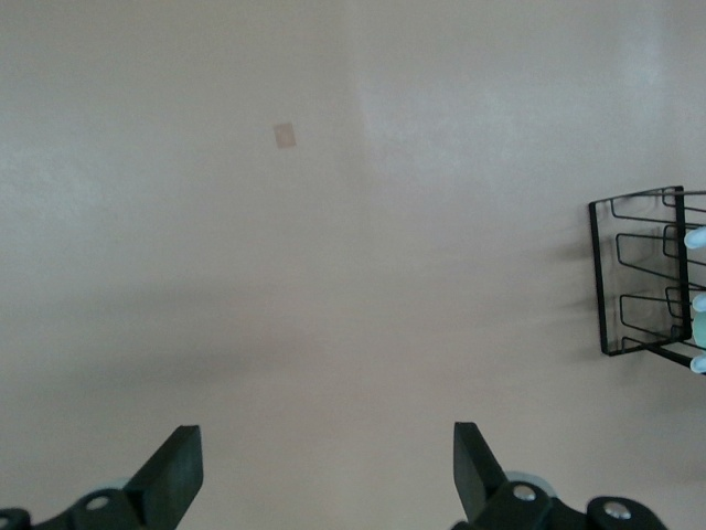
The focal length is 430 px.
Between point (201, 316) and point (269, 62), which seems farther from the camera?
point (201, 316)

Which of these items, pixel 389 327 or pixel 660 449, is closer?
pixel 389 327

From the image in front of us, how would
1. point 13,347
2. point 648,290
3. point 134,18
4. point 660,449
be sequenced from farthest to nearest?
point 660,449, point 648,290, point 13,347, point 134,18

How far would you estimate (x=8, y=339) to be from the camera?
0.548 meters

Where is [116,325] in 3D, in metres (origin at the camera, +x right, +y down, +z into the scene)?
(-0.315, 0.073, 0.557)

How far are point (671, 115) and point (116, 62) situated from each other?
72.0 cm

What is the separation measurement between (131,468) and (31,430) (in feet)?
0.457

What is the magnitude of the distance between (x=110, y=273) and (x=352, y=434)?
1.284ft

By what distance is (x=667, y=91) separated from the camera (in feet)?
1.873

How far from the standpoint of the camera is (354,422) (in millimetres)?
606

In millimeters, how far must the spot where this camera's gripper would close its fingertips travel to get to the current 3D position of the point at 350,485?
521

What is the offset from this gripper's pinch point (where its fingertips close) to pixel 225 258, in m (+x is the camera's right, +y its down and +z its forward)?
(-0.160, -0.076, 0.391)

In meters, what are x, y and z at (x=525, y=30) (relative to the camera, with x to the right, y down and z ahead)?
(0.217, -0.307, 0.543)

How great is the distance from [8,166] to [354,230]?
1.413 feet

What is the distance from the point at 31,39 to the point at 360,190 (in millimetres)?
423

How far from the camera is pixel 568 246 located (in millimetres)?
593

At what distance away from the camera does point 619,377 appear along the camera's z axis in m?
0.631

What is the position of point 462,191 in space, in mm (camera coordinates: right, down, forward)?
(141, -104, 569)

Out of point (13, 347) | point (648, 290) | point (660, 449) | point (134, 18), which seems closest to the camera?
point (134, 18)

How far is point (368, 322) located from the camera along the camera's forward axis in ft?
1.921

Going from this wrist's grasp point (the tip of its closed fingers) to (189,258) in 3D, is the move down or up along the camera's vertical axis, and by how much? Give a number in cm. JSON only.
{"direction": "up", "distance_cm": 7.6}

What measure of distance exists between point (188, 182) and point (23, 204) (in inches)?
7.96

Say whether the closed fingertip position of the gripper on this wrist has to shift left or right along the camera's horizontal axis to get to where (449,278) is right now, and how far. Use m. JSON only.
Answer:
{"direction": "right", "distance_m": 0.138}

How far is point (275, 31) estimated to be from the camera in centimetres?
51.8

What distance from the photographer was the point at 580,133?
570 millimetres

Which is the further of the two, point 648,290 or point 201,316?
point 648,290

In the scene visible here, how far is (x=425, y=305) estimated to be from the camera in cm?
58.9
